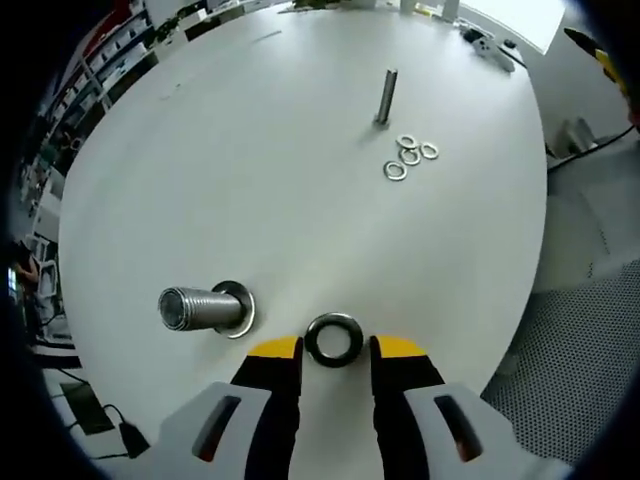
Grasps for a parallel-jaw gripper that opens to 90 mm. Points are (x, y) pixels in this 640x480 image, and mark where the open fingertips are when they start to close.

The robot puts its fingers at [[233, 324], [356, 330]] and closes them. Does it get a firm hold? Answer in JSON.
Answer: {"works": false, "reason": "misses"}

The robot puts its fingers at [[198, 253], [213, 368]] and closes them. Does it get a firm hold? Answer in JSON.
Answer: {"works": true}

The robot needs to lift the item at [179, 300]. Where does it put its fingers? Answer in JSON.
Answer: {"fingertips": [[210, 264], [216, 355]]}

